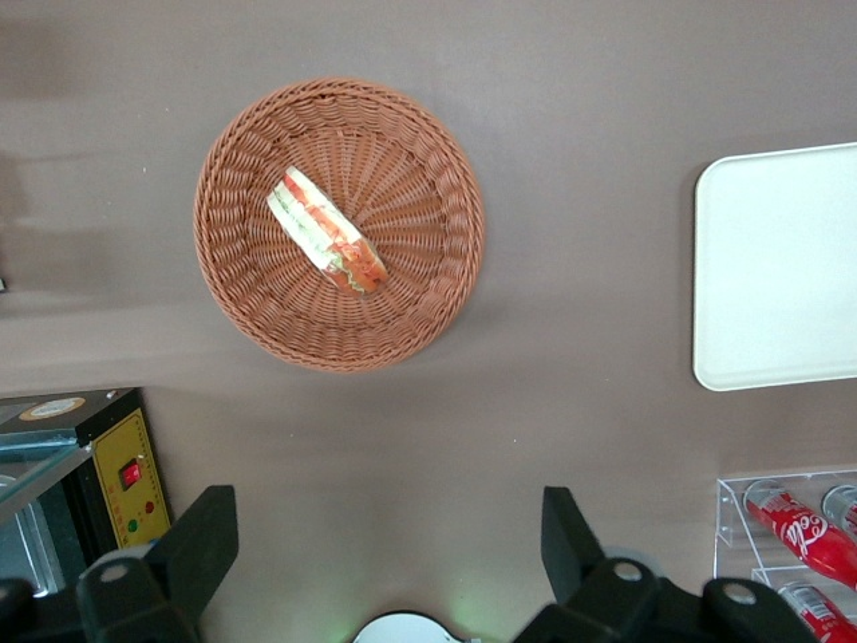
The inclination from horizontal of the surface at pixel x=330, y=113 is 60°.
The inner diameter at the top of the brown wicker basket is 0.274 m.
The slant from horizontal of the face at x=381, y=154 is 1°.
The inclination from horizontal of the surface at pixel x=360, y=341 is 58°.
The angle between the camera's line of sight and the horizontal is 76°.
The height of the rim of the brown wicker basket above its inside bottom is 0.048 m.
